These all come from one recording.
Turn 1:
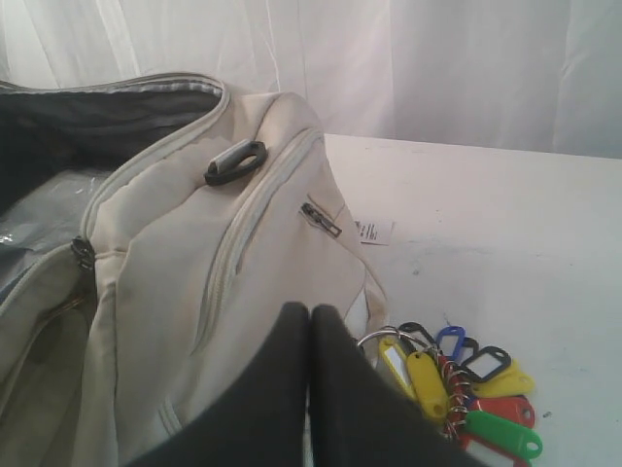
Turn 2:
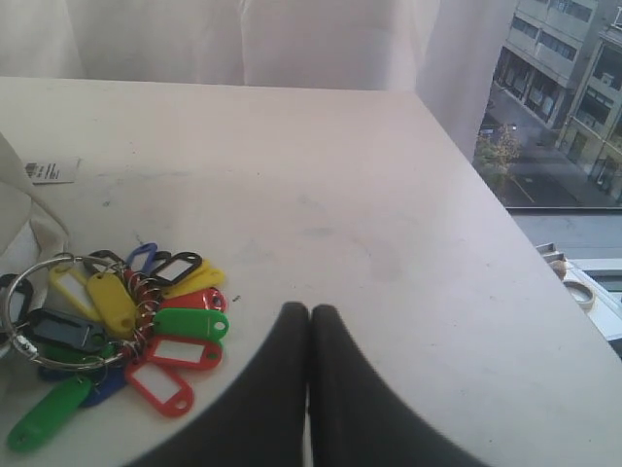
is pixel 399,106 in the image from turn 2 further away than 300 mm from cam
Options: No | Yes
Yes
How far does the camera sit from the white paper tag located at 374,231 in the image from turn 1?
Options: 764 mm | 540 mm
540 mm
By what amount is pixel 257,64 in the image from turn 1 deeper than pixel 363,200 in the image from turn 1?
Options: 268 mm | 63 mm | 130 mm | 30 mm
268 mm
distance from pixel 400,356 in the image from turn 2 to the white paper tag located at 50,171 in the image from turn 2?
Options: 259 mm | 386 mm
386 mm
